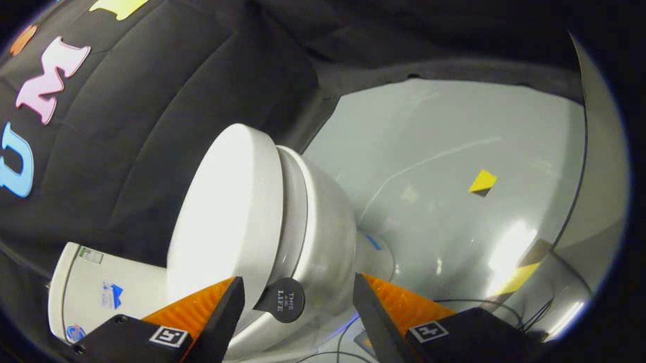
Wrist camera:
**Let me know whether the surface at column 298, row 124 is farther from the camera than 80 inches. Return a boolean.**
False

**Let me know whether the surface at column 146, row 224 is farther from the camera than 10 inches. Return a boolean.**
True

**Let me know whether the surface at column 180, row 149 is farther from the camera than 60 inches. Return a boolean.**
False

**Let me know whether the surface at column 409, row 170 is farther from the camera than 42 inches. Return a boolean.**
False

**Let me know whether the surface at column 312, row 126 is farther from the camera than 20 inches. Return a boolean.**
True

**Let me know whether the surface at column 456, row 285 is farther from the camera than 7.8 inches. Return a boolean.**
True

